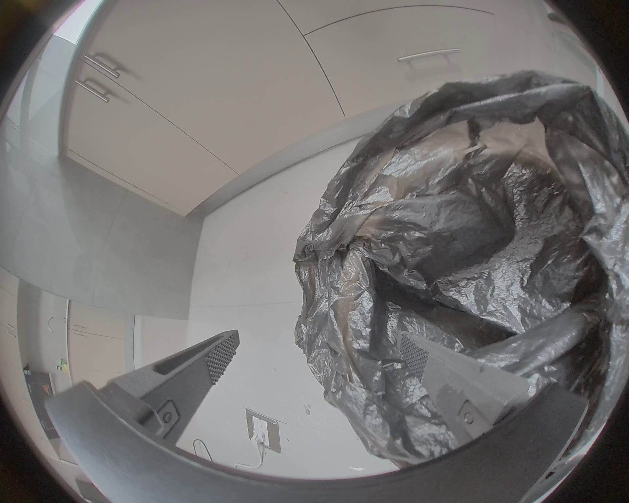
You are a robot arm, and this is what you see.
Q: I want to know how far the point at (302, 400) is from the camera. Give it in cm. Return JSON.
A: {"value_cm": 31.2}
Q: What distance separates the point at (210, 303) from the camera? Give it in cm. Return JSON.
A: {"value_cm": 55.8}
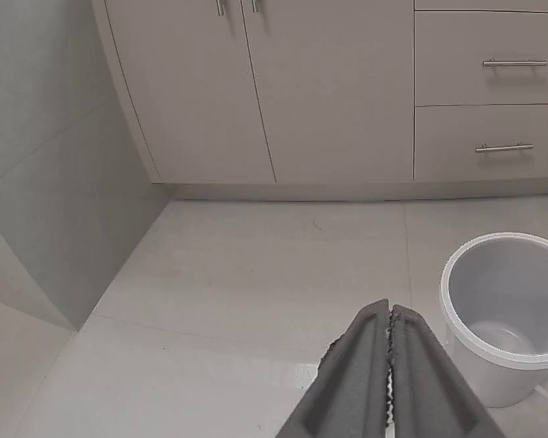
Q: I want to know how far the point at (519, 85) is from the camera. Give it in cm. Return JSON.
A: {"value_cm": 59.0}
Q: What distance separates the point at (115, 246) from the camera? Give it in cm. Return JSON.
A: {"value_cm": 97.0}
